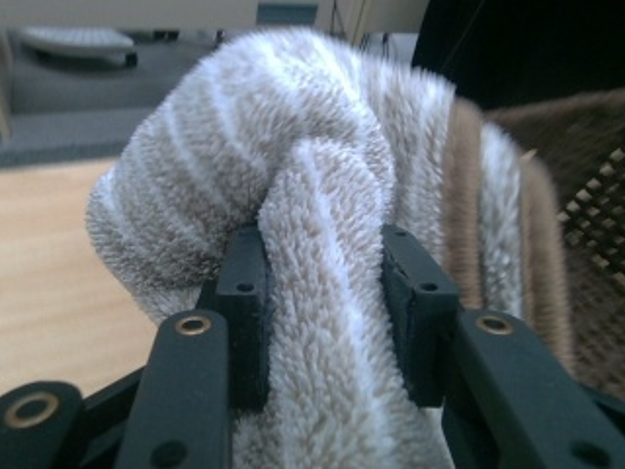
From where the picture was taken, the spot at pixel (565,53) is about 1149 millimeters away.
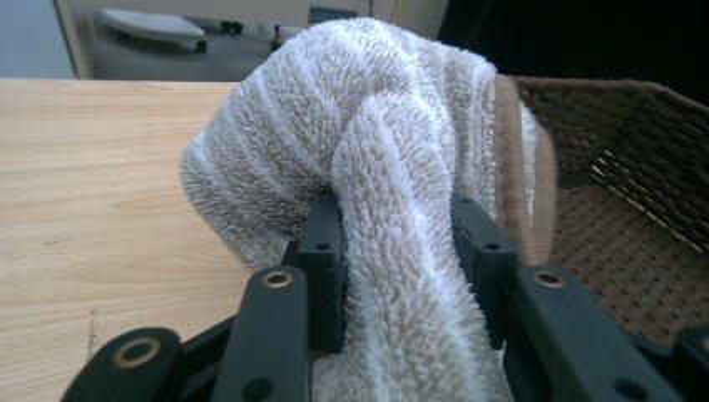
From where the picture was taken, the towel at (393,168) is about 88 millimeters away.
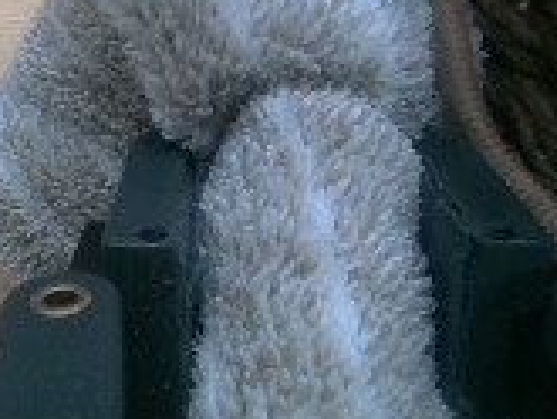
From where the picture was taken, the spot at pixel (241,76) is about 90 millimeters away.
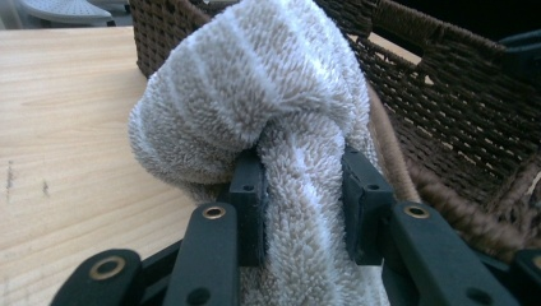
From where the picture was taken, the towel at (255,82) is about 83 millimeters away.
